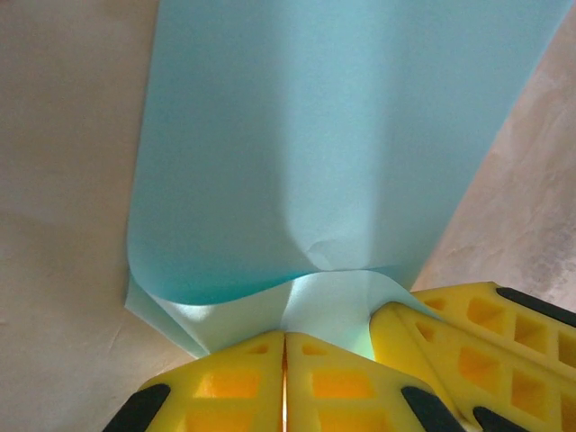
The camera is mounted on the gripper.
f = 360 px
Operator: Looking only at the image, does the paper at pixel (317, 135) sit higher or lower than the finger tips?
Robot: Higher.
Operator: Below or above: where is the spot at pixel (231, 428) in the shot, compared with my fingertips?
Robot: Below.
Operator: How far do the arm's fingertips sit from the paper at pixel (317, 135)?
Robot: 5.7 cm.
